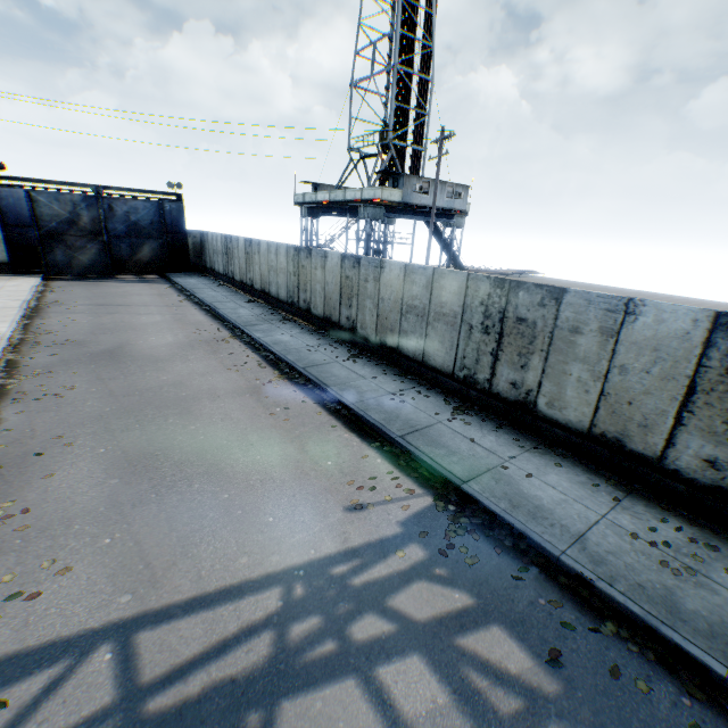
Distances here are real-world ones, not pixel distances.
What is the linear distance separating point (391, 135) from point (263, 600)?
30903 mm

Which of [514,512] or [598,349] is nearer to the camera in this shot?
[514,512]

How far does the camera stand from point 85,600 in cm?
450

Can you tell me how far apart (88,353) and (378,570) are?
12.4 m

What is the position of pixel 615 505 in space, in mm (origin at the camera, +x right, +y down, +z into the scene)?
(4467, 2511, 6453)

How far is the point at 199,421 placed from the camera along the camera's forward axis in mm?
8633

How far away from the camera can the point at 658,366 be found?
21.2 feet

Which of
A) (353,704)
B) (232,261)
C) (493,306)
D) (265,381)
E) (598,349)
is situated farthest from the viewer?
(232,261)

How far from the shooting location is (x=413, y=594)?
4.84 meters

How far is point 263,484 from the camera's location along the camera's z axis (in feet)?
22.0

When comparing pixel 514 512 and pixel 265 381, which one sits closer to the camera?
pixel 514 512

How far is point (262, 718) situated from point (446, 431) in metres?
6.07

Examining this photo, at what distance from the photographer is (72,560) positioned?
5.00 metres

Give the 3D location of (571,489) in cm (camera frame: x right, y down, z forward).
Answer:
(387, 235, 679)

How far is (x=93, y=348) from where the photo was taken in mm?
12789

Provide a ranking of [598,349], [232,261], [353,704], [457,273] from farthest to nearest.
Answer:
[232,261]
[457,273]
[598,349]
[353,704]

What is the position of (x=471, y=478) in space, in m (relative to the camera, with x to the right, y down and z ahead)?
(2.05, 2.18, 6.93)

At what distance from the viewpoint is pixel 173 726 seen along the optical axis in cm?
343

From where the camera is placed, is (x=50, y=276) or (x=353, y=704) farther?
(x=50, y=276)

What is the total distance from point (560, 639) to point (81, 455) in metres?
8.53

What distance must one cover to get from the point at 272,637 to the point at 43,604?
2.84 metres

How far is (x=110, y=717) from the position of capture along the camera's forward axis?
346cm

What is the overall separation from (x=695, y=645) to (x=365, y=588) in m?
3.90
